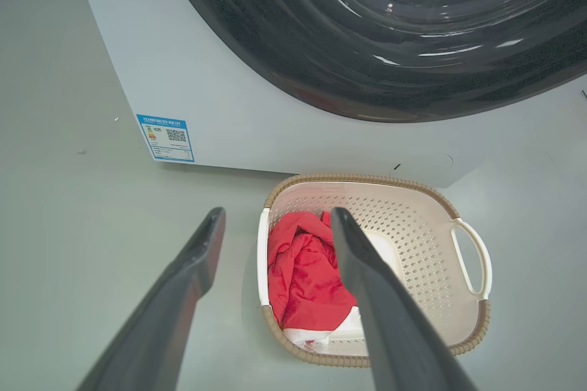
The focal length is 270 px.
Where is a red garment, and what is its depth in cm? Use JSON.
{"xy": [311, 299], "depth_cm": 33.8}
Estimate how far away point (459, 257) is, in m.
0.385
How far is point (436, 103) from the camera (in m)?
0.302
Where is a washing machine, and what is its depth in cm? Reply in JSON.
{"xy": [398, 88], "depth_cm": 29.4}
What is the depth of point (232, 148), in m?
0.453
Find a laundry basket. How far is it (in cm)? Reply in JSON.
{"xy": [407, 218], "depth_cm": 44.8}
